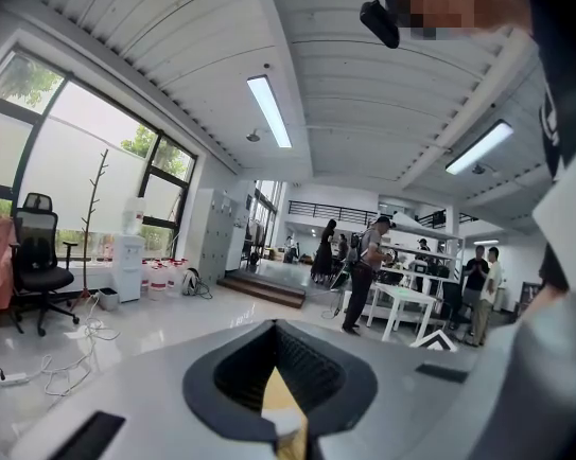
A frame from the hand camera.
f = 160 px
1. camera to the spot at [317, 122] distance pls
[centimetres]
213.6 centimetres
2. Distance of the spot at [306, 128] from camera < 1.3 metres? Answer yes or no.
no
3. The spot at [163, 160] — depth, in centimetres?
221.8 centimetres
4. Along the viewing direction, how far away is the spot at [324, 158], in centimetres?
308.6 centimetres
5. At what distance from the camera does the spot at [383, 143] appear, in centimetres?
222.9 centimetres
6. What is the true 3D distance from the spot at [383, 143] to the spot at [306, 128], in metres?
1.269 metres
